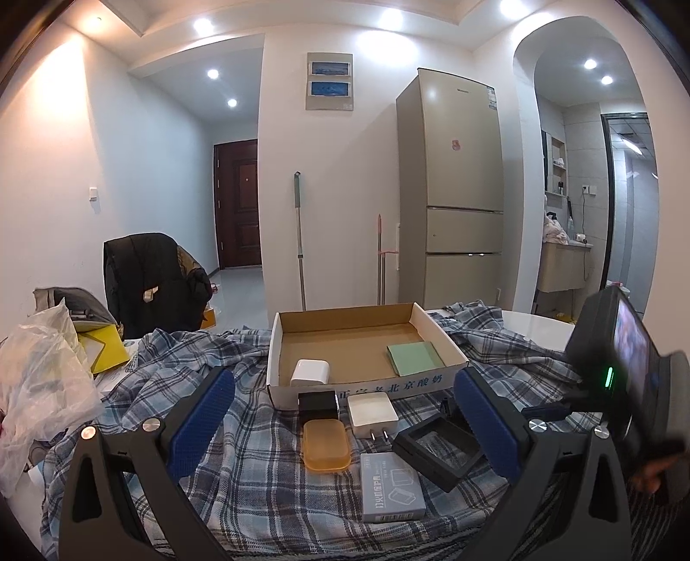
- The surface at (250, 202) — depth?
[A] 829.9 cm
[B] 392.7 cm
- B
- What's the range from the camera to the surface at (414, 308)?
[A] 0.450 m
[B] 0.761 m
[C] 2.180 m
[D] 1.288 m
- A
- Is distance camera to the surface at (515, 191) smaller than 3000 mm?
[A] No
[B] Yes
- B
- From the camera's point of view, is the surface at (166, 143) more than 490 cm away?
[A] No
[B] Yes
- A
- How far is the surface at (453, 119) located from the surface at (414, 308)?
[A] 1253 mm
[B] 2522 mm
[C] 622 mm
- A
